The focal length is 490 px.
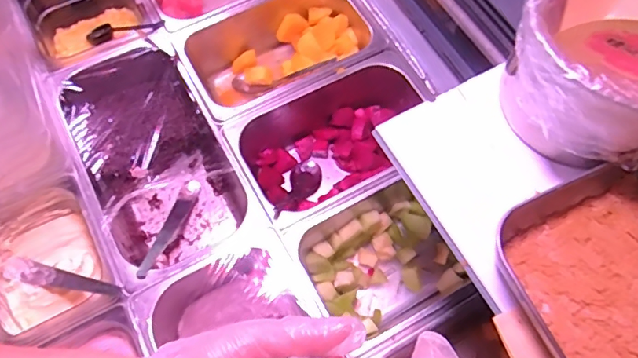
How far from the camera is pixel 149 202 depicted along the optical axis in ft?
2.234

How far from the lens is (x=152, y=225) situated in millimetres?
673

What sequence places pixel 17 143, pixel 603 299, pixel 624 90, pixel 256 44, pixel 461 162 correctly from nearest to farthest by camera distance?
pixel 624 90 → pixel 603 299 → pixel 461 162 → pixel 17 143 → pixel 256 44

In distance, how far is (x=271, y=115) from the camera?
0.635 metres

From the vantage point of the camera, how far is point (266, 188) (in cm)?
68.8

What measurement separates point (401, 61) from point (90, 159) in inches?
16.75

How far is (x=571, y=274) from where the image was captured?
362mm

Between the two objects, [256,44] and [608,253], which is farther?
[256,44]

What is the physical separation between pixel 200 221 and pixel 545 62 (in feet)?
1.595

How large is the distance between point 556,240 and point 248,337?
25.4cm

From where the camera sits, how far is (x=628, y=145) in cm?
34.9

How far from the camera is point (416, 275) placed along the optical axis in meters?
0.611

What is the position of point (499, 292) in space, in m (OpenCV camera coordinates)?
(0.138, 0.087, 0.373)

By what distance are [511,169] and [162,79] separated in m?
0.471

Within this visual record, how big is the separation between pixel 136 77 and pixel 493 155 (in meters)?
0.483

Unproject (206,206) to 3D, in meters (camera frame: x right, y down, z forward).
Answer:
(-0.158, 0.039, 0.684)

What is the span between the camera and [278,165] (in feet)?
2.261

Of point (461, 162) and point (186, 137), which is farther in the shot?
point (186, 137)

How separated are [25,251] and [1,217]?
2.39 inches

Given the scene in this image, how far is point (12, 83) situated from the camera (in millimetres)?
600

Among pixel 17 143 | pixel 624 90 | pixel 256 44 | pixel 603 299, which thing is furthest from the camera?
pixel 256 44

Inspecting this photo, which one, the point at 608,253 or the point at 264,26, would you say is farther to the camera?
the point at 264,26

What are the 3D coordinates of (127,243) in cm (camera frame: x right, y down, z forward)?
(-23.2, 7.9, 59.2)
